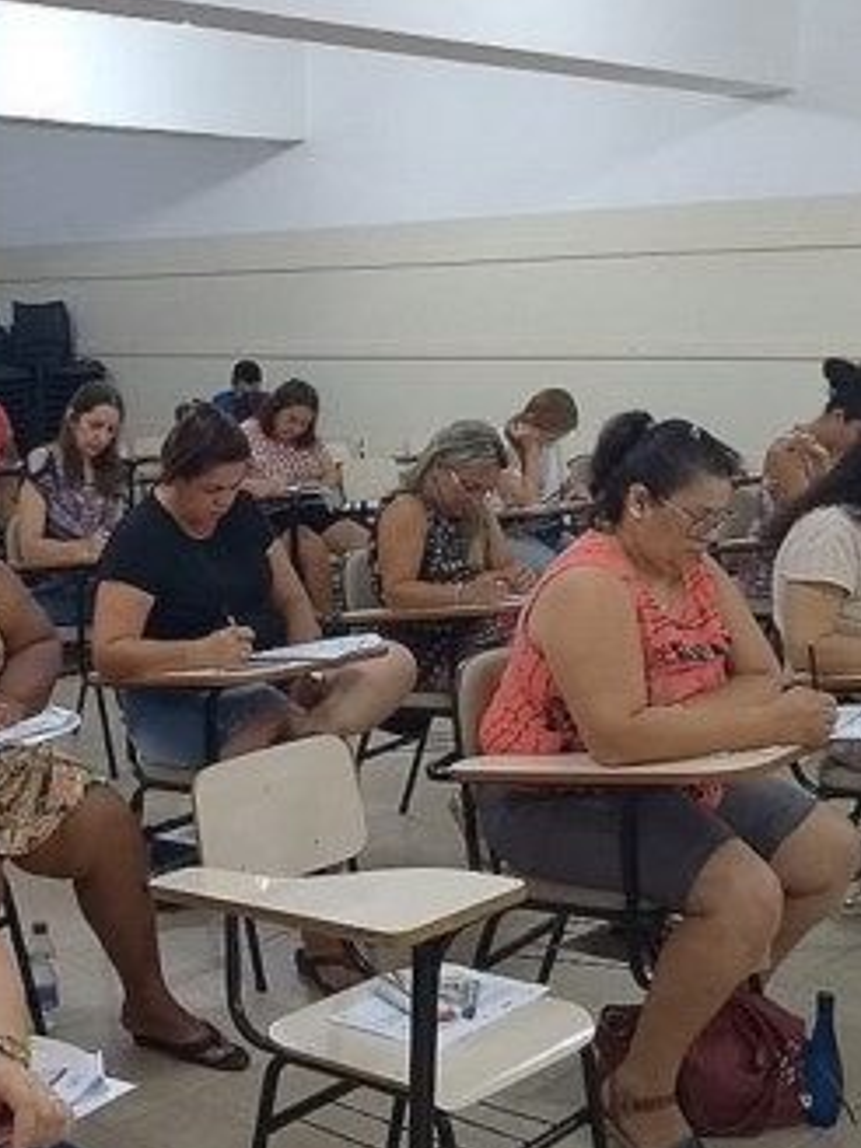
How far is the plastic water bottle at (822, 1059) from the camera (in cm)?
307.2
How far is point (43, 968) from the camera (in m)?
3.684
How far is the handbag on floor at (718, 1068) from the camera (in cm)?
303.7
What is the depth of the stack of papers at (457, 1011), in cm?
264.1
